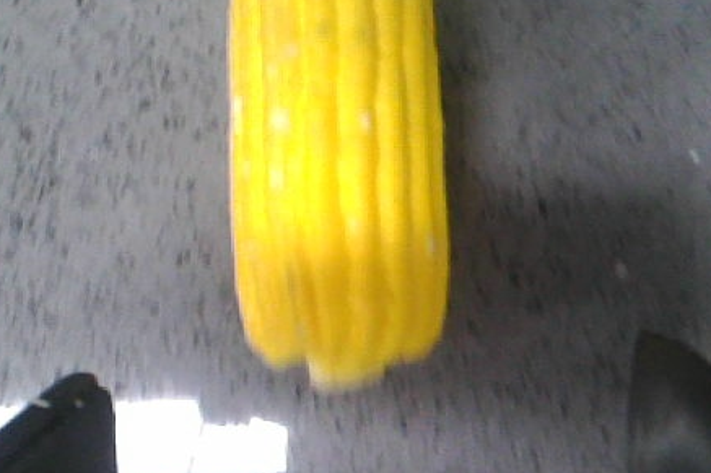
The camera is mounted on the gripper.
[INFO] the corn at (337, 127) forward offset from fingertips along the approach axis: 7 cm
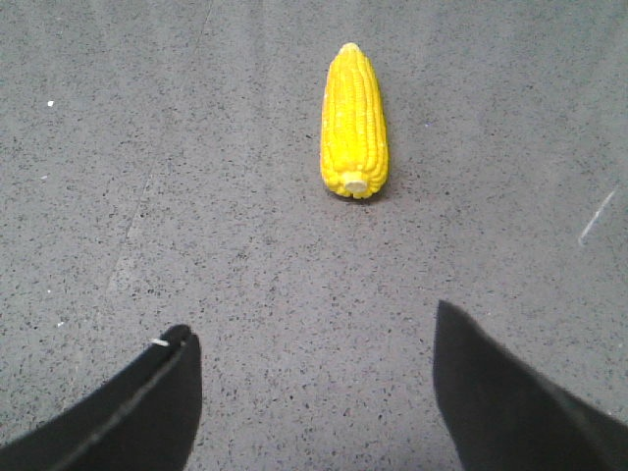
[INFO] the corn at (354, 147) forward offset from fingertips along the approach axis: 25 cm
